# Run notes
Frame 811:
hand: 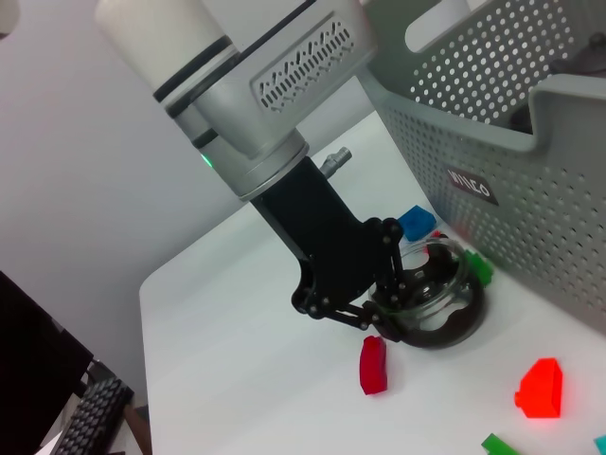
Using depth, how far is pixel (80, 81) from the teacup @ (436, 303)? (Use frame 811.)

Best guess: 21.6 inches.

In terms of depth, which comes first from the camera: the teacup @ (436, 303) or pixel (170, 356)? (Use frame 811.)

The teacup @ (436, 303) is closer to the camera.

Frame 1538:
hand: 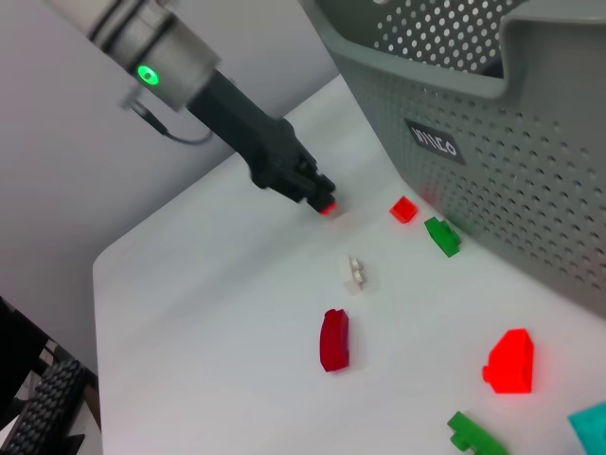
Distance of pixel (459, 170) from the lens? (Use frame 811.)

Approximately 14.3 inches.

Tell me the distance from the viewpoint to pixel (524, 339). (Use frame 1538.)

The camera is 12.2 inches from pixel (524, 339).

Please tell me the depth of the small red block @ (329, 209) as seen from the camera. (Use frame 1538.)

20.4 inches from the camera.

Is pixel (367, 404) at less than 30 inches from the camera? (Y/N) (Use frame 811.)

Y

